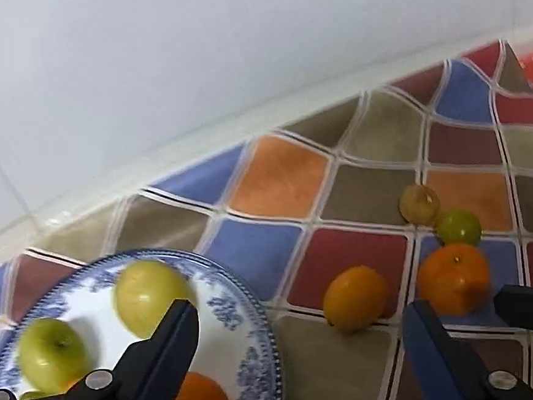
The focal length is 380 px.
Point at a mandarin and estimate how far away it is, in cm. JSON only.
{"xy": [454, 277], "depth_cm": 18.4}
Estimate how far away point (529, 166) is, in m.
0.28
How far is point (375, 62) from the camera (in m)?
0.34
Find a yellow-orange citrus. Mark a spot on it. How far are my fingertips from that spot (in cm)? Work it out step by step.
Where the fingertips would meet: at (298, 307), depth ≈ 13.1 cm
Yellow-orange citrus: at (356, 299), depth ≈ 19.4 cm
Forward = object depth − fingertip depth = 19.4 − 13.1 = 6.3 cm
Right of the fingertips ≈ 3.1 cm
Down from the fingertips ≈ 1.3 cm
Total distance = √(forward² + right² + down²) = √(6.3² + 3.1² + 1.3²) = 7.1 cm
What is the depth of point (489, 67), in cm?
36.8
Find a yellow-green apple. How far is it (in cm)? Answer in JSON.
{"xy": [148, 296], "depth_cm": 19.6}
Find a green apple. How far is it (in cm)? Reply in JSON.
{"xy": [51, 354], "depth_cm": 17.3}
